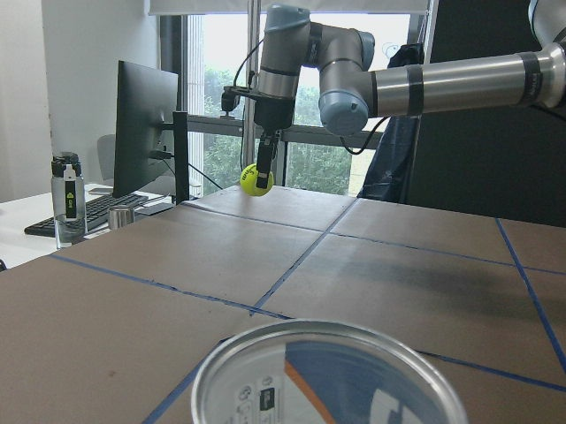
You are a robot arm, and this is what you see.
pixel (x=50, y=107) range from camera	210cm.
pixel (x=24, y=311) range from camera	54cm.
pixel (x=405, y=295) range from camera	66cm.
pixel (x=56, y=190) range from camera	94cm.
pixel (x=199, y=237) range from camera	87cm.
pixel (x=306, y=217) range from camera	106cm.
